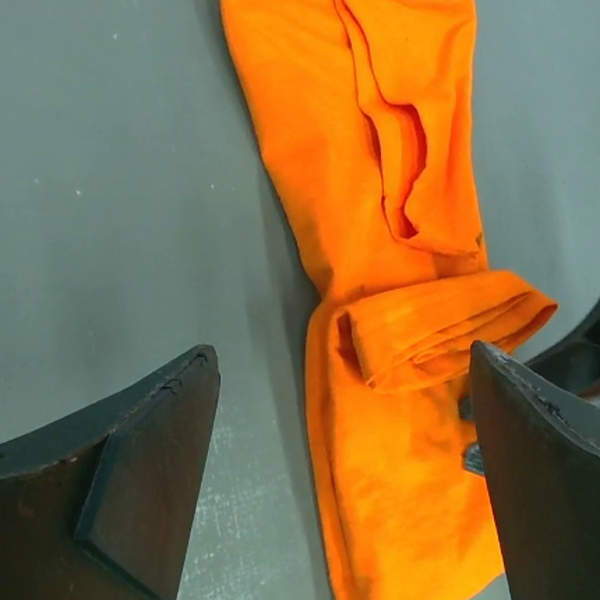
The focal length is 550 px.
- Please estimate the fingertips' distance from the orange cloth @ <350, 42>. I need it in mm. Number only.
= 203
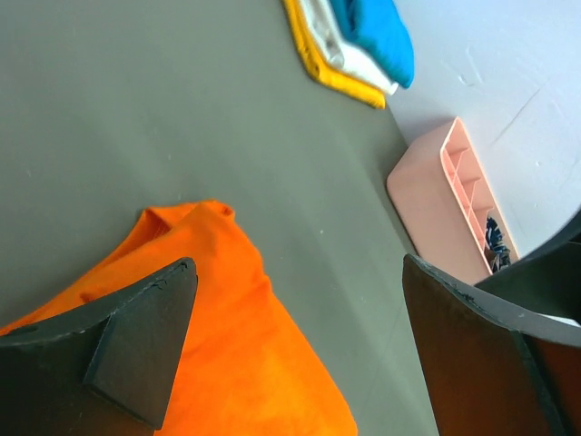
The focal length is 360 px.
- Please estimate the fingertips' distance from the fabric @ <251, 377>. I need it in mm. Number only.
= 81
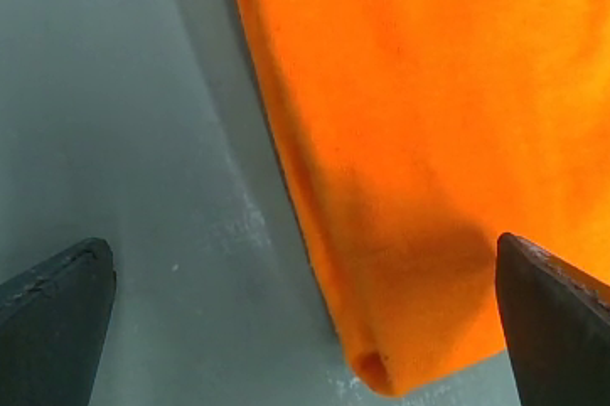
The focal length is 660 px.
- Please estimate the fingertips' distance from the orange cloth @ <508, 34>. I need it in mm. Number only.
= 74
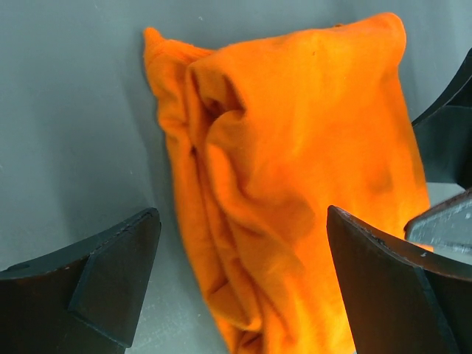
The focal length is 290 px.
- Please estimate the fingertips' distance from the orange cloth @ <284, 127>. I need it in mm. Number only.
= 49
